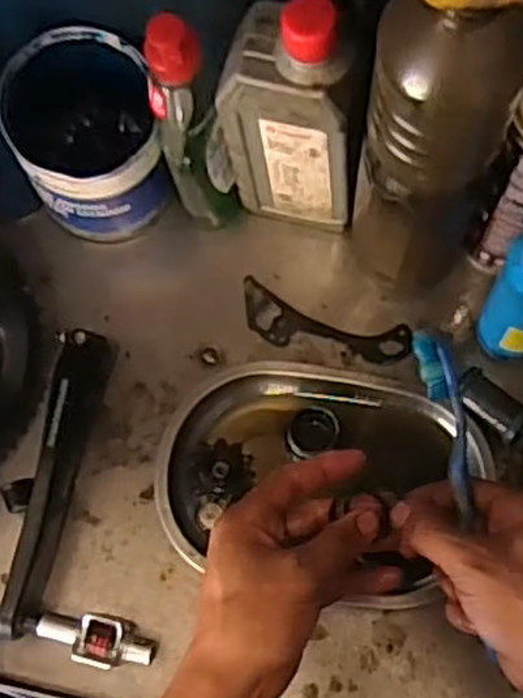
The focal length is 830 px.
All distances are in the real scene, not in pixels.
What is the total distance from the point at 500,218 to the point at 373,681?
0.31m

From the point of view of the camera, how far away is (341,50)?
1.589ft

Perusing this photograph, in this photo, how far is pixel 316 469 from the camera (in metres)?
0.48

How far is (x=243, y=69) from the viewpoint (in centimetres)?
49.6

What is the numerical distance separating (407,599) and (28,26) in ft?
1.48

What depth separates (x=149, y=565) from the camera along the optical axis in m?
0.56

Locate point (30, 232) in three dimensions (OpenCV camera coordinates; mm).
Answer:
(-171, -82, 667)

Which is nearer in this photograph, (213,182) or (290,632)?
(290,632)

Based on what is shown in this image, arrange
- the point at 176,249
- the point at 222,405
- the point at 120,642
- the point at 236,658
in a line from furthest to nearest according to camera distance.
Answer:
the point at 176,249 → the point at 222,405 → the point at 120,642 → the point at 236,658

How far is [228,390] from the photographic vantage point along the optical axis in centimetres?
57.8

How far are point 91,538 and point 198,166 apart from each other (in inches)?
10.13

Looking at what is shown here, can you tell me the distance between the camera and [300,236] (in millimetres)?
631

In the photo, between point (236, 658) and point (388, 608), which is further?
point (388, 608)

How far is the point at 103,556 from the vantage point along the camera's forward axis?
1.853ft

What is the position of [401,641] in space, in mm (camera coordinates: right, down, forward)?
(93, 195, 528)

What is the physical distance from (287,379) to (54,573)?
0.682 ft

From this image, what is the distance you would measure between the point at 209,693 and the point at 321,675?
15.7cm

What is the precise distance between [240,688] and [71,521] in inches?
8.73

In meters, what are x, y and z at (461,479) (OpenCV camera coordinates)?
(0.112, 0.073, 0.453)

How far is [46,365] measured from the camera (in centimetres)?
60.9

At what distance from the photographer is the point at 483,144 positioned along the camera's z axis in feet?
1.48

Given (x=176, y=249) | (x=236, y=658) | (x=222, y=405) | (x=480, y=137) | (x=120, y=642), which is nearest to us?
(x=236, y=658)

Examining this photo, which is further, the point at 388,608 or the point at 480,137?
the point at 388,608
